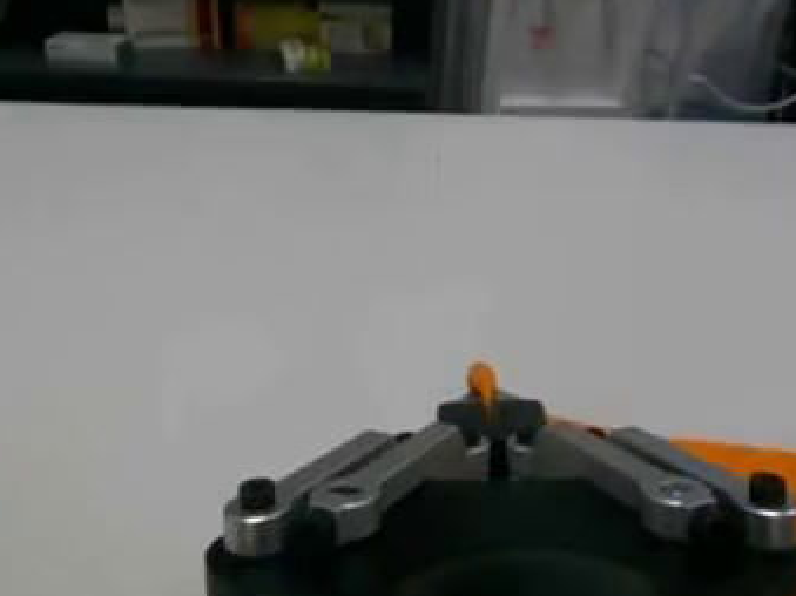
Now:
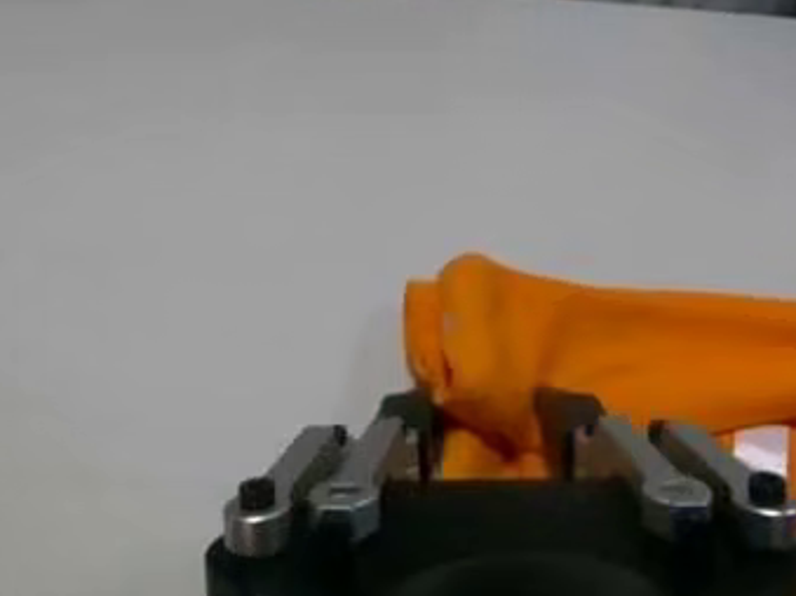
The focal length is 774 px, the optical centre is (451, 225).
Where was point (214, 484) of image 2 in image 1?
out of view
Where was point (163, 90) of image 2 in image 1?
[10, 385]
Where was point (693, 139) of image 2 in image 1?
out of view
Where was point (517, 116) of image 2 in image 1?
[554, 384]
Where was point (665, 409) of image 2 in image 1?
out of view
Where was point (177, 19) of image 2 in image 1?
[54, 211]
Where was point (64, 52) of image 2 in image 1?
out of view
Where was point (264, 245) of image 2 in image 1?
out of view
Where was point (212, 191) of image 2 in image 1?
out of view
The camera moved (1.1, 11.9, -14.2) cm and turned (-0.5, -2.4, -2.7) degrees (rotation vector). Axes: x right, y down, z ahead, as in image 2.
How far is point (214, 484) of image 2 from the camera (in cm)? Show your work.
In image 1: out of view, so can't triangulate
Depth ≈ 20.3 cm
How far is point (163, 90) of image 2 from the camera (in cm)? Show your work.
In image 1: (10, 385)
Lens distortion: small
Without the rotation = (10, 385) rotated by (0.5, 2.4, 2.7) degrees = (46, 355)
Parallax in y = 355 - 90 = 265 px
Pixels from centre = 355 - 225 = 130 px
Depth = (focal length × move down - pixels from centre × move ahead) / parallax = (774 × 11.9 - 130 × (-14.2)) / 265 = (9210.6 - (-1846)) / 265 = 11056.6 / 265 = 41.7 cm
